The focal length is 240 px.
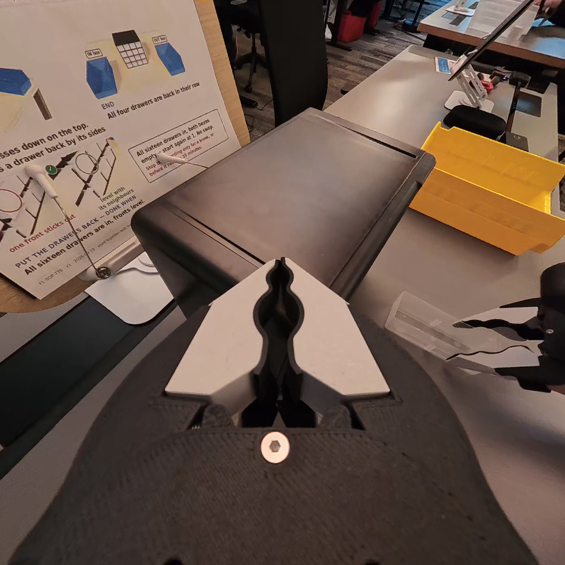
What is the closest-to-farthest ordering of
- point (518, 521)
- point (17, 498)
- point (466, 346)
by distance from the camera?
point (17, 498), point (518, 521), point (466, 346)

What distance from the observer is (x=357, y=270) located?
0.16 meters

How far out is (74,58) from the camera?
18.3cm

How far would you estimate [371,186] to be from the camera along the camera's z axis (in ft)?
0.69

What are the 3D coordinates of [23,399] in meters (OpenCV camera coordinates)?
(-0.309, 0.140, 0.283)

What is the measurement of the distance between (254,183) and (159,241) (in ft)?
0.29

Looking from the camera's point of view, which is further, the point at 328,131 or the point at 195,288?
the point at 328,131

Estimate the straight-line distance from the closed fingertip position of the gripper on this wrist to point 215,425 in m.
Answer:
0.11

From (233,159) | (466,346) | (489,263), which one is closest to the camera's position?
(233,159)

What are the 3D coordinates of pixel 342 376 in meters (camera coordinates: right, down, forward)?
(0.017, 0.027, 0.068)

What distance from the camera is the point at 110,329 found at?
0.34 m

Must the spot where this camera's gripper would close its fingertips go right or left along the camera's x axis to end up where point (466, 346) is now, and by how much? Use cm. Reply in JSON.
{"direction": "right", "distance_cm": 28.5}

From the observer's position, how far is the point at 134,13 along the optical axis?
0.20 meters

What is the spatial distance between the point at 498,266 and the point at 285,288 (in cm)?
54.4

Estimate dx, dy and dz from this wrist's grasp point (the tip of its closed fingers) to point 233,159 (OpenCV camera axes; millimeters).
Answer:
(-44, -97, 61)

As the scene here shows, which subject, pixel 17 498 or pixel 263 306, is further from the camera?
pixel 17 498

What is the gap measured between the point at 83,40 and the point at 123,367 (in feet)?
1.08

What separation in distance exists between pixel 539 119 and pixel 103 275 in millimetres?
1542

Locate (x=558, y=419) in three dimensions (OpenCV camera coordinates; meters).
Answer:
(0.380, 0.189, 0.326)

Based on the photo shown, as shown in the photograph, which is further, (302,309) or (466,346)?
(466,346)

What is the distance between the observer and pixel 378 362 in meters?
0.07

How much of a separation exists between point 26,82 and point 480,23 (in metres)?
2.11

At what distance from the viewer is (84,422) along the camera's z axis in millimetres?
276

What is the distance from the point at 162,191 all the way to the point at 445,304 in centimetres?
46.2

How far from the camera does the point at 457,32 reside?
1256 millimetres

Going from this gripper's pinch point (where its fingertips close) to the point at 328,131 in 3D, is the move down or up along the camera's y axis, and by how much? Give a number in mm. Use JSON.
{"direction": "up", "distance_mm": 150}

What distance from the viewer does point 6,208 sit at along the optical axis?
0.582 feet
